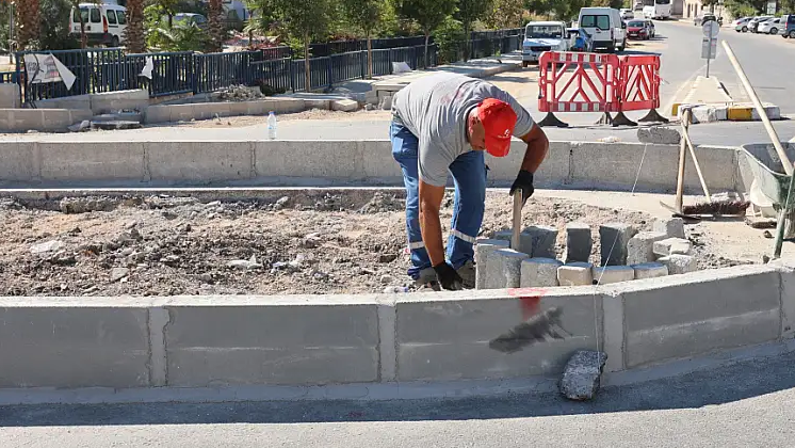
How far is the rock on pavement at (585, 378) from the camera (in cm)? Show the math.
Opposite edges: (582, 350), (582, 401)
Physical size ≈ 25.2 cm
Apparent size = 401 - 350 = 51 px
Focal length ≈ 1090 px
Depth = focal length * physical size / apparent size = 1090 * 25.2 / 51 = 538.6 cm
